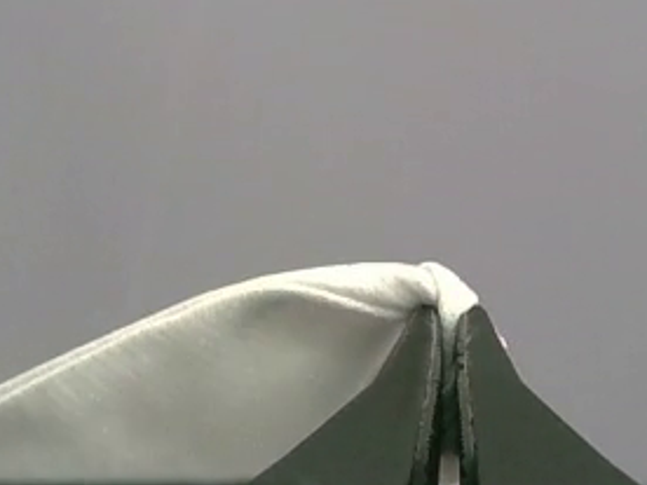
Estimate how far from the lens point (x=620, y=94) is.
602mm
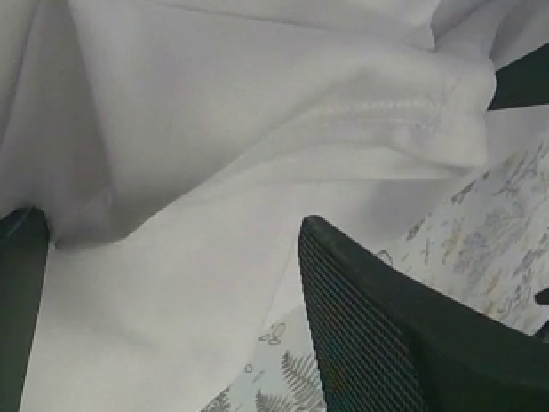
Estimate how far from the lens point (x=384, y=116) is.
200mm
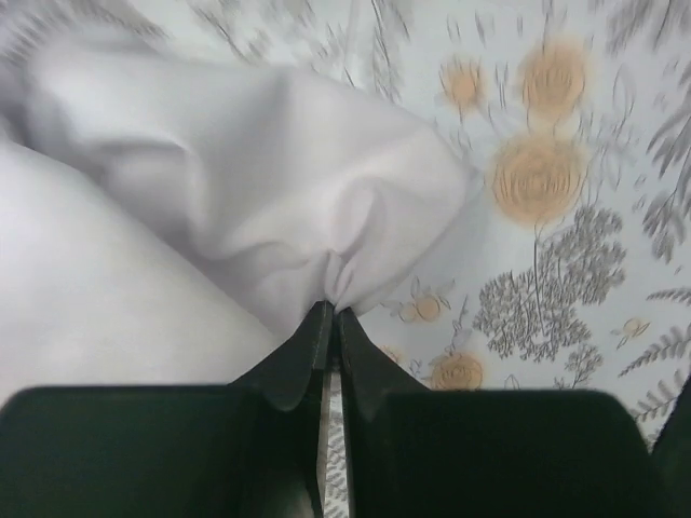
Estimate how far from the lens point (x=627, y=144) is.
186mm
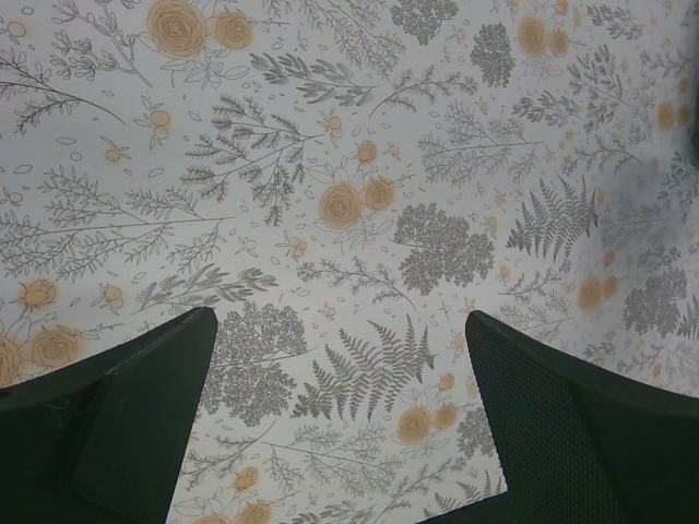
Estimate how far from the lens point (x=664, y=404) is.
69mm
